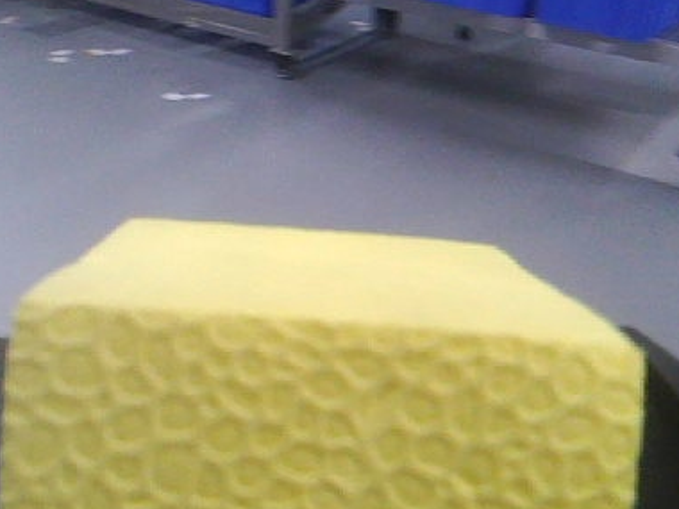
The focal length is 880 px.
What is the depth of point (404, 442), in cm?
7.7
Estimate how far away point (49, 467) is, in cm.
7.5
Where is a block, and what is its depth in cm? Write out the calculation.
Pixel: (259, 417)
Edges: (4, 414), (640, 414)
Size in the image = 640 - 4 = 636 px
Real size ~ 5.6 cm
Distance from the camera = focal length * real size / size in the image = 880 * 5.6 / 636 = 7.7 cm
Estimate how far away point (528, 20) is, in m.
2.49
